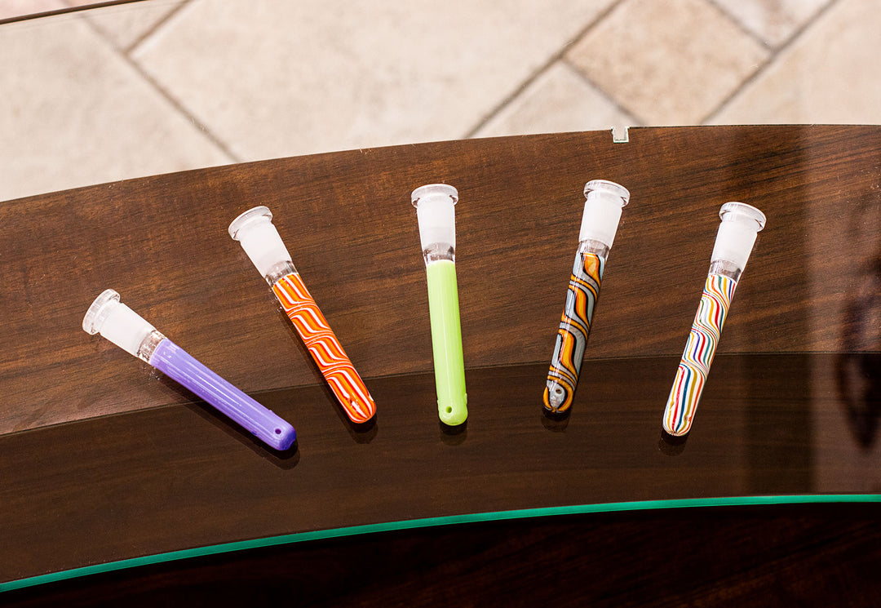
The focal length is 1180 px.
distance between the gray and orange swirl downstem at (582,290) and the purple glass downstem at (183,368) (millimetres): 183
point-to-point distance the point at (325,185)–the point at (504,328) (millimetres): 113
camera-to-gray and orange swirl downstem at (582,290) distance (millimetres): 535
